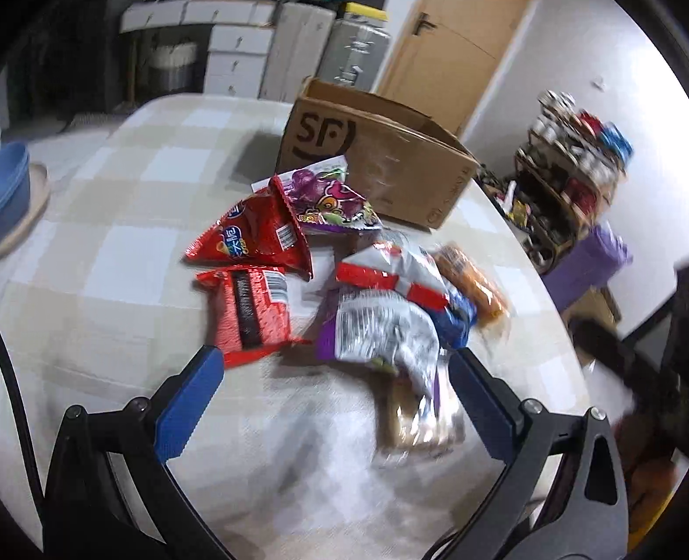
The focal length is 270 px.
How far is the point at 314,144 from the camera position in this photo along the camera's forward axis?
0.254 meters

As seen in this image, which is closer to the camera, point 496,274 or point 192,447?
point 192,447

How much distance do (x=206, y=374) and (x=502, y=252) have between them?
0.457 meters

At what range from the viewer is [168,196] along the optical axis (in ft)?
0.804

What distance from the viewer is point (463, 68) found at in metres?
1.972

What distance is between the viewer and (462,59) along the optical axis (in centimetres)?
187.5

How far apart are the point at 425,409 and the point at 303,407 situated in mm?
84

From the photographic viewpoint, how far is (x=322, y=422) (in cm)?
16.5

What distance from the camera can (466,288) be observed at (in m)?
0.256

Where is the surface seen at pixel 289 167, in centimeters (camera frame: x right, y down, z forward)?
(-6.0, -12.3, 27.3)

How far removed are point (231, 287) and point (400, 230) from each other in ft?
0.745

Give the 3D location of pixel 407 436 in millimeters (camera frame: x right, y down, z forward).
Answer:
(42, 105, 156)

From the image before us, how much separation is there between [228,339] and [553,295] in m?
2.054

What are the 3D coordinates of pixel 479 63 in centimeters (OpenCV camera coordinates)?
(146.6, -230.2, 190.9)

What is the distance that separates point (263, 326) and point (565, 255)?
2.095 m

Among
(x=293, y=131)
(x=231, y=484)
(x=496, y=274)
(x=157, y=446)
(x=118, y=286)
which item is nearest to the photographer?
(x=157, y=446)

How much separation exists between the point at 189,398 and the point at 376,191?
28.2 centimetres

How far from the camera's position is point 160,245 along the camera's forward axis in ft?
0.676

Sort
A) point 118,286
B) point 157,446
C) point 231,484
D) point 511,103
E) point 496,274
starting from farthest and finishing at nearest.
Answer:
1. point 511,103
2. point 496,274
3. point 118,286
4. point 231,484
5. point 157,446

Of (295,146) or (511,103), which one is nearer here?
(295,146)

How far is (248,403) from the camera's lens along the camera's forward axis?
0.157m

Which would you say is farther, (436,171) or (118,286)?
(436,171)

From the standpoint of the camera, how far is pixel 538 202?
166.8cm
